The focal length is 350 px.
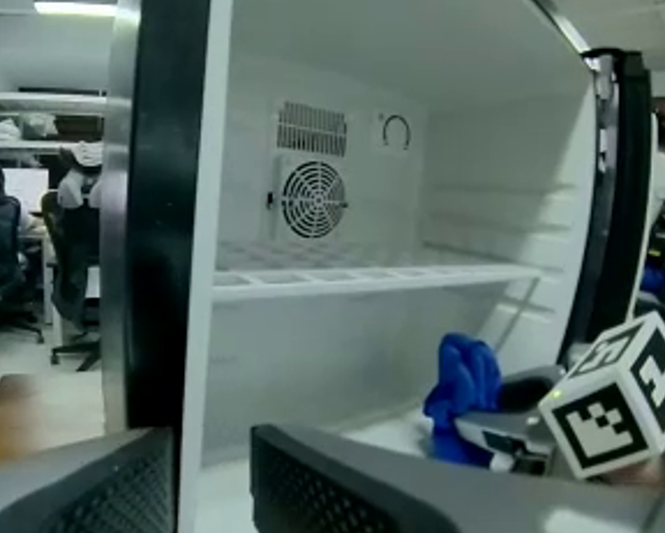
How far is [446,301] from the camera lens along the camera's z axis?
0.45 meters

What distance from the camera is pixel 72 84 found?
8.625 ft

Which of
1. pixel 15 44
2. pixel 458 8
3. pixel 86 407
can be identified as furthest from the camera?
pixel 15 44

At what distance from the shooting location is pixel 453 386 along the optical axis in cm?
33.8

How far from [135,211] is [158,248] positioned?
0.01 meters

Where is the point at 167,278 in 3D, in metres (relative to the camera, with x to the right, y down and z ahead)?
(-0.049, 0.004, 0.097)

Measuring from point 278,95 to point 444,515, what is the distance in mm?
348

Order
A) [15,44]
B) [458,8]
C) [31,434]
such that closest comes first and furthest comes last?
[458,8]
[31,434]
[15,44]

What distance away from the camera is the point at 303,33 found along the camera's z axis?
0.26 metres

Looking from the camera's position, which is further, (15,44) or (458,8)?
(15,44)

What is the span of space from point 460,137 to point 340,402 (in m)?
0.36

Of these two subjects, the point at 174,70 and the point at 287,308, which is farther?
the point at 287,308

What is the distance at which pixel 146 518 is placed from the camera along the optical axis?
0.08 m

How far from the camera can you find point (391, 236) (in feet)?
1.49

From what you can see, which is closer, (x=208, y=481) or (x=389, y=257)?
(x=208, y=481)

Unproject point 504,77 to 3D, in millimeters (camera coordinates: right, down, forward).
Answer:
(183, -183, 335)

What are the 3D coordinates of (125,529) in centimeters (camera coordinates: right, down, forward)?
(-5.0, 7.4, 7.1)

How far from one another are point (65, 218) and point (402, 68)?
1552 mm

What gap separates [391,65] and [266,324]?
0.976 feet

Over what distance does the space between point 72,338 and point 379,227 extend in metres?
2.24

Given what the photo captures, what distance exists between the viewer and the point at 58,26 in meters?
2.23

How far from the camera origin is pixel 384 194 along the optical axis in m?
0.44

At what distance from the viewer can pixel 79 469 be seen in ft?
0.20
